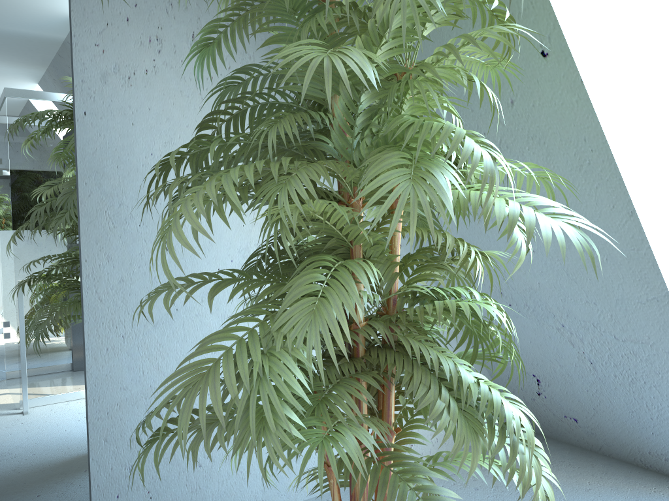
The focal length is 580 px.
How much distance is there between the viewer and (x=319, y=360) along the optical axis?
94 centimetres

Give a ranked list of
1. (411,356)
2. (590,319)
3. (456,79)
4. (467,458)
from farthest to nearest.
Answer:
1. (590,319)
2. (467,458)
3. (411,356)
4. (456,79)

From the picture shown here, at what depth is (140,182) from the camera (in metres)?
2.03

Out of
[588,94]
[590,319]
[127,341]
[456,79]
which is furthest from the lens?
[590,319]

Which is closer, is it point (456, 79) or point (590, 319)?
point (456, 79)

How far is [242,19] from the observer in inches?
54.1

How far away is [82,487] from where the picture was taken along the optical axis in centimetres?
195

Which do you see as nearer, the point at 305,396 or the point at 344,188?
the point at 305,396

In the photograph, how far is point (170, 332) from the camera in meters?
2.10

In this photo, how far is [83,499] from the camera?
1.96 m

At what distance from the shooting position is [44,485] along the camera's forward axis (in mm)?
1888

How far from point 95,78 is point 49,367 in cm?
97

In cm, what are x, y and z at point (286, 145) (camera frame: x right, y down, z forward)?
(-10, -22, 118)

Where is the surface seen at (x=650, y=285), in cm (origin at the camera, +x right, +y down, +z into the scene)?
(105, 12, 192)

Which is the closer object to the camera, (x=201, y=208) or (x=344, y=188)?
(x=201, y=208)

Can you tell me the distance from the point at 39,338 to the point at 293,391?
4.22ft

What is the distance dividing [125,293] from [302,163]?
3.91 ft

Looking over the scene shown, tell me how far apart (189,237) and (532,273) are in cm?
133

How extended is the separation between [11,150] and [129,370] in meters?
0.82

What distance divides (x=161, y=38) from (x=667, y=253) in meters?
1.87

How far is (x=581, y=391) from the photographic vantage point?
2591 millimetres

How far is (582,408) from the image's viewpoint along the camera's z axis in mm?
2677

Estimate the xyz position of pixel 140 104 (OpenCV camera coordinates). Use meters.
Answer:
(-0.68, -0.51, 2.03)
